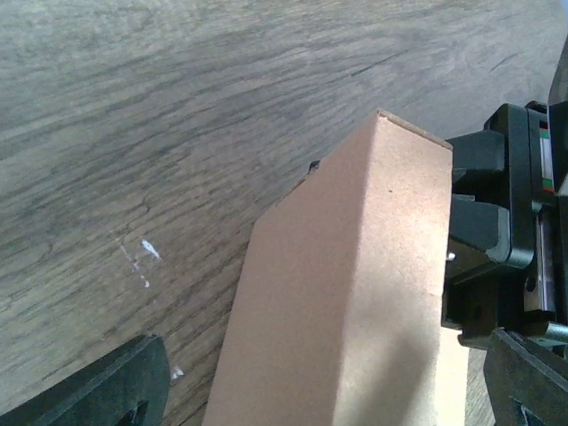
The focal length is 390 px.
Input: What's the distance between the gripper's fingertips and the box at pixel (339, 360)?
Output: 0.4cm
